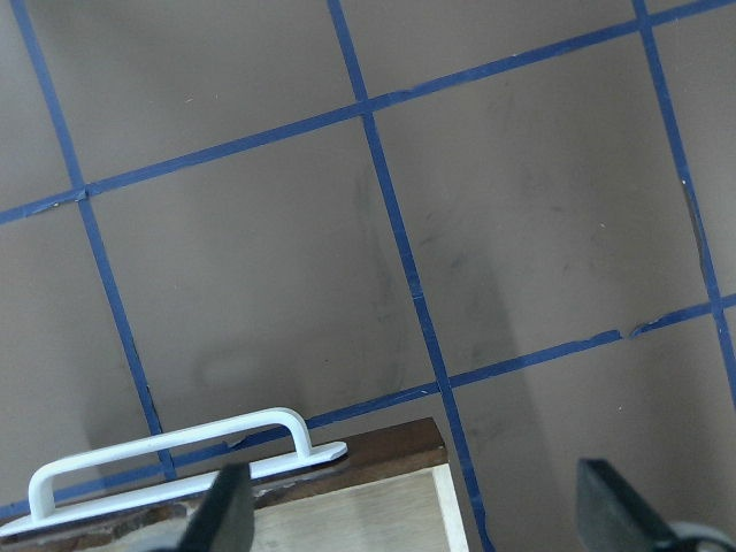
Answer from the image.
Report the depth value at the spot at (244, 31). Answer in inches. Digits only.
16.9
Report the depth value at the spot at (132, 314). Answer in inches. Digits only.
17.5
Report the depth value at the spot at (301, 151). Answer in inches. Digits only.
17.2
